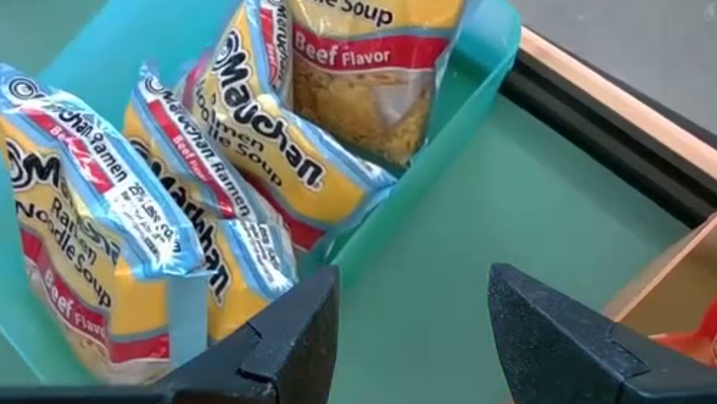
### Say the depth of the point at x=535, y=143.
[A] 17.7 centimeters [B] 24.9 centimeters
[B]

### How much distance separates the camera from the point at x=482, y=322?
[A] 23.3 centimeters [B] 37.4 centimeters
[A]

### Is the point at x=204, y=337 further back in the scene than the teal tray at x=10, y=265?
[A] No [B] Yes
[A]

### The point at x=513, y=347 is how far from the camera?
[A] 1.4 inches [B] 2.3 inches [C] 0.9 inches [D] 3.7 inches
[D]

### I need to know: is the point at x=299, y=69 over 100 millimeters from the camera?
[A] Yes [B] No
[A]

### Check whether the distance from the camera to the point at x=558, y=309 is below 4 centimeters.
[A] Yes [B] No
[B]

